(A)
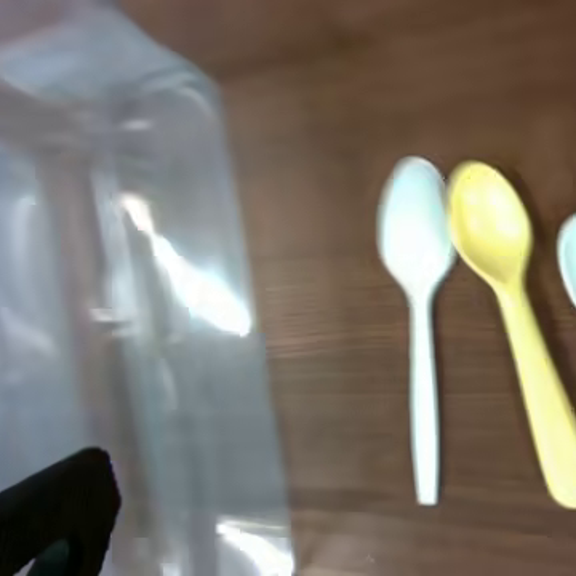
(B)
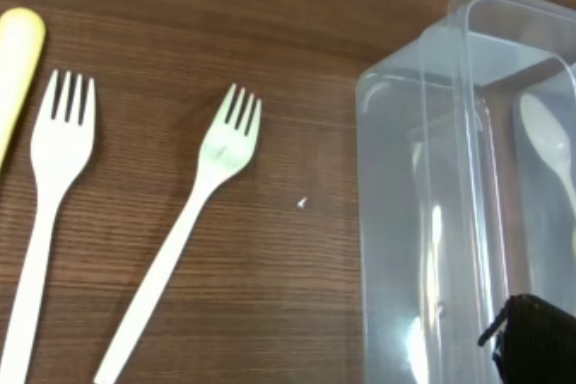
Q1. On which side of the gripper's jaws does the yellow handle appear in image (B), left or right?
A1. Left.

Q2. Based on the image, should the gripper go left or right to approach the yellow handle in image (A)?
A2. Right.

